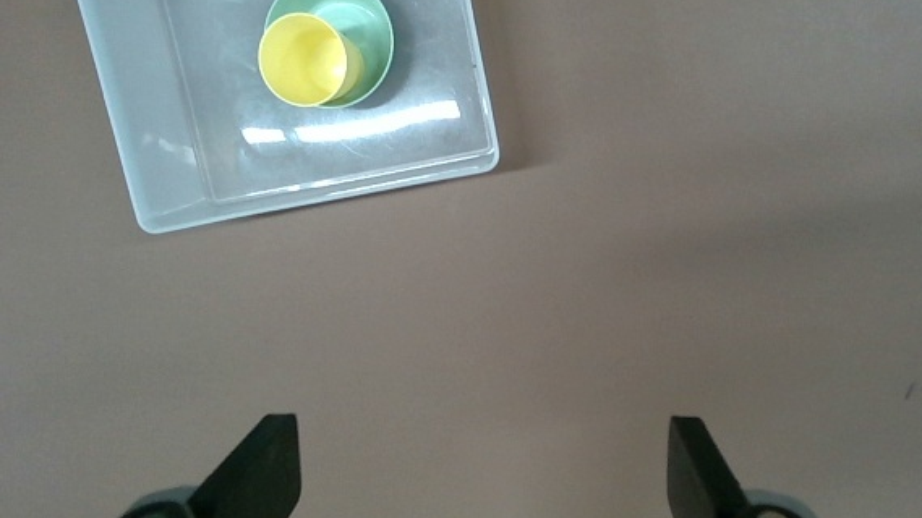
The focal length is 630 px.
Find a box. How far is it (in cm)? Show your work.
Location: (122, 63)
Opposite edges: (106, 101), (474, 17)
Apparent span = sqrt((474 - 106)^2 + (101 - 17)^2) = 377 px
Physical span ≈ 32.7 cm
Distance = focal length * physical span / apparent span = 630 * 32.7 / 377 = 54.6 cm
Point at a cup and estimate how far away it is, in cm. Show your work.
Location: (307, 60)
Opposite edges: (303, 13), (303, 106)
Apparent span = 106 - 13 = 93 px
Physical span ≈ 7.6 cm
Distance = focal length * physical span / apparent span = 630 * 7.6 / 93 = 51.5 cm
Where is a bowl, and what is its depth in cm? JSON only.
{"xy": [365, 25], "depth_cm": 60.2}
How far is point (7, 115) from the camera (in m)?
0.630
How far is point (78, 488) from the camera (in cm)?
68.2
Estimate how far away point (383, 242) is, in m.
0.630
